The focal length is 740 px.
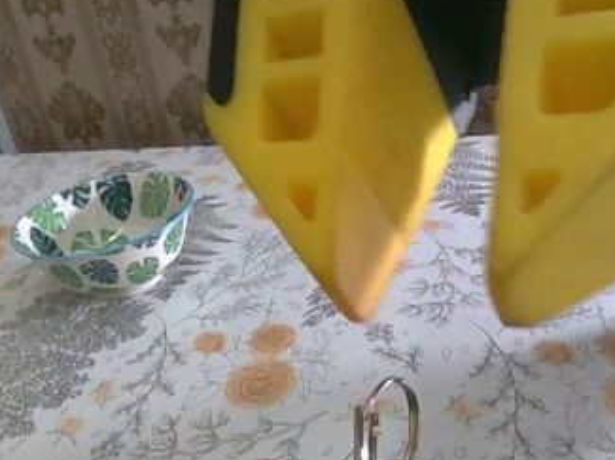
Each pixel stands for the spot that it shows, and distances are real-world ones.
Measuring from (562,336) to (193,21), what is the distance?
497mm

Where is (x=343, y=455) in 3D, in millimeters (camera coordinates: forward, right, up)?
(350, 17, -109)

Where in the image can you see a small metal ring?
(381, 423)

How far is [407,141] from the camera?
128 mm

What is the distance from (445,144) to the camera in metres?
0.15

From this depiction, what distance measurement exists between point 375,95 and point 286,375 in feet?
1.02

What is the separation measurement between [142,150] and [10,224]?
0.16 m

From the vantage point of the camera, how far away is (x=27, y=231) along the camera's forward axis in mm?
515

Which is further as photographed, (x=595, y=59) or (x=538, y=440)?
(x=538, y=440)

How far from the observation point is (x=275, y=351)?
432 mm

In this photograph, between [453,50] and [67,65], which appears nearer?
[453,50]

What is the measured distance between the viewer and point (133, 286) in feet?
1.64

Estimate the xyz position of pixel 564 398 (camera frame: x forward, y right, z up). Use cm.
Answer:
(36.0, 13.0, -8.5)

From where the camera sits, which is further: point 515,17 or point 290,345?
point 290,345

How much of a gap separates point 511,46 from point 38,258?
1.436 feet

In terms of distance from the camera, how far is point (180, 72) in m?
0.77

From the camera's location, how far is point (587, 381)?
14.51 inches

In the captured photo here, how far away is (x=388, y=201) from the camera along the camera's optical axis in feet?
0.39
